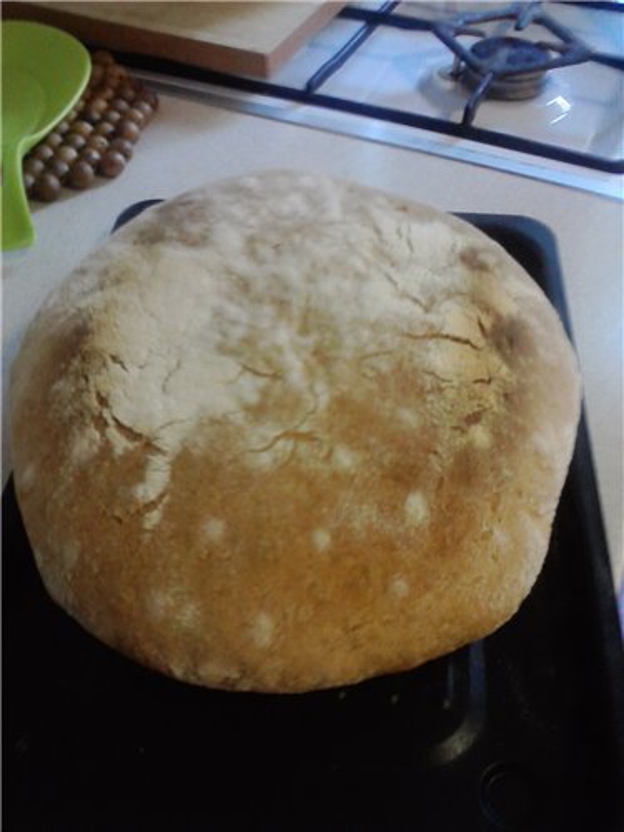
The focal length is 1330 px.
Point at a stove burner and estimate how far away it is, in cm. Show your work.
Location: (510, 67)
Endpoints: (466, 65), (544, 69)
Size in the image = sqrt((544 - 466)^2 + (69 - 65)^2) = 78 px
Physical size ≈ 6.4 cm
Distance = focal length * physical size / size in the image = 1330 * 6.4 / 78 = 109.1 cm
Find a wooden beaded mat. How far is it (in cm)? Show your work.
Location: (92, 133)
Endpoints: (35, 198), (137, 79)
Size in the image = sqrt((137 - 35)^2 + (198 - 79)^2) = 157 px
Physical size ≈ 12.3 cm
Distance = focal length * physical size / size in the image = 1330 * 12.3 / 157 = 104.2 cm
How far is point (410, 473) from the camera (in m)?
0.731
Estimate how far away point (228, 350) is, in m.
0.766
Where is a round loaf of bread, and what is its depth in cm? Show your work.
Location: (292, 436)
Endpoints: (17, 471), (576, 396)
Size in the image = sqrt((576 - 17)^2 + (471 - 396)^2) = 564 px
Physical size ≈ 31.5 cm
Distance = focal length * physical size / size in the image = 1330 * 31.5 / 564 = 74.3 cm
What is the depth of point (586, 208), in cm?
100.3
